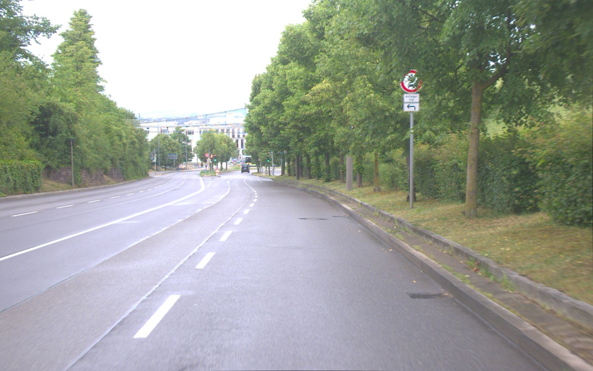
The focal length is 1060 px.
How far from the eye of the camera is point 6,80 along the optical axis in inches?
1776

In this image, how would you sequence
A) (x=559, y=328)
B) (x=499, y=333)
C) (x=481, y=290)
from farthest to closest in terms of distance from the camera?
(x=481, y=290) > (x=499, y=333) > (x=559, y=328)

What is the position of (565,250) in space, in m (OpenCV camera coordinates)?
(3.38, 0.85, 13.17)

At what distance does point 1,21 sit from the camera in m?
54.1

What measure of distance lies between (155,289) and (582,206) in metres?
6.54

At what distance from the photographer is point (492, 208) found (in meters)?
21.9

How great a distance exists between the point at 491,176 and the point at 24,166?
2877 centimetres

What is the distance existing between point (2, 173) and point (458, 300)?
33045mm

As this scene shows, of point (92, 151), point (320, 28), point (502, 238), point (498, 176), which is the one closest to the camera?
point (502, 238)

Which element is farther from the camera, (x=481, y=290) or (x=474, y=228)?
(x=474, y=228)

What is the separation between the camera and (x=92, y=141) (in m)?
62.3

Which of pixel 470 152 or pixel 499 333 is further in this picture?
pixel 470 152

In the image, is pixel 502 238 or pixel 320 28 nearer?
pixel 502 238

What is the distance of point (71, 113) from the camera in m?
61.3

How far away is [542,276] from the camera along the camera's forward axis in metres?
11.2

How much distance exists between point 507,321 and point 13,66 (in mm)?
38899

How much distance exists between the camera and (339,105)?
48047 mm

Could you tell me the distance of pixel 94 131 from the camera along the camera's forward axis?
63982mm

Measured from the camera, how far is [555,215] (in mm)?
18829

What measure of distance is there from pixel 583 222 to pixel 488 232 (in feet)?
8.28

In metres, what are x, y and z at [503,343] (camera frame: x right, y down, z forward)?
(1.81, 1.38, 9.13)

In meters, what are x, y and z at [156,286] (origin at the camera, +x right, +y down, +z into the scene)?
(-1.71, 1.28, 13.08)

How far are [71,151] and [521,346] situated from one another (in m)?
54.3
